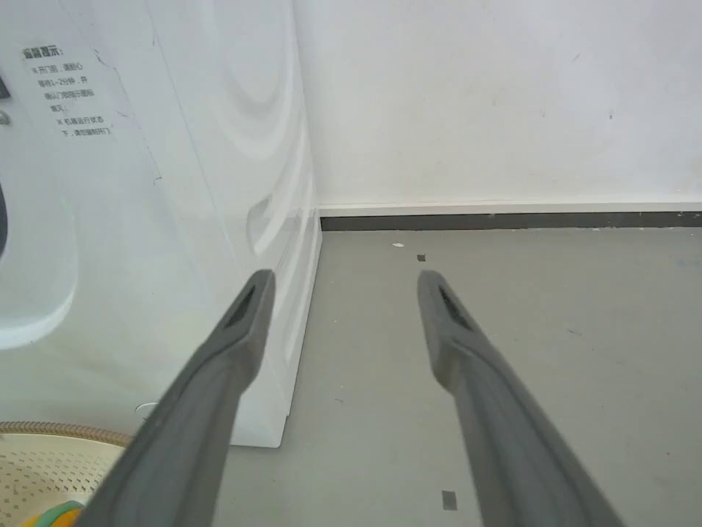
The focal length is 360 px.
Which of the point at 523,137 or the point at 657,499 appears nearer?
the point at 657,499

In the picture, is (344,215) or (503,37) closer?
(503,37)

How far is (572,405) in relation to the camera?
523mm

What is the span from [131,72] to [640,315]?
2.586ft

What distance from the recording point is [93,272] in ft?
0.869

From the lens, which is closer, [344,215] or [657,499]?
[657,499]

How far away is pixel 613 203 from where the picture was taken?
0.766 m

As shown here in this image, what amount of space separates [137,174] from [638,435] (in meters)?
0.652

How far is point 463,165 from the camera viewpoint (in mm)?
733

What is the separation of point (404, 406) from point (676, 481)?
13.63 inches

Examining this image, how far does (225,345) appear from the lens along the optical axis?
80 mm

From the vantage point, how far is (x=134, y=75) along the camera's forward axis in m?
0.186

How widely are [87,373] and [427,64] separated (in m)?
0.668

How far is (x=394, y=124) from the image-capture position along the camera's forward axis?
68.9cm

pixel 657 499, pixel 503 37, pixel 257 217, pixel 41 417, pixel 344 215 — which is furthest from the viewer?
pixel 344 215

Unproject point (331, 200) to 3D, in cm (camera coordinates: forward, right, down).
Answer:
(80.9, -4.5, -14.1)

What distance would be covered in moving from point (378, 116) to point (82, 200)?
564mm

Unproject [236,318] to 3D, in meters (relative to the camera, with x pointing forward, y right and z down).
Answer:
(0.092, -0.030, 0.014)

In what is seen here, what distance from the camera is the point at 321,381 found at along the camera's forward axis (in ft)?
1.886

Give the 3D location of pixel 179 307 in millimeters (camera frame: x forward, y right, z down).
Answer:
(287, -139, 36)

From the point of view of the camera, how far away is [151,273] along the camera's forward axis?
0.261 m

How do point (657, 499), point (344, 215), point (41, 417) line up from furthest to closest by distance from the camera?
1. point (344, 215)
2. point (41, 417)
3. point (657, 499)

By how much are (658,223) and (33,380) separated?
3.708 ft
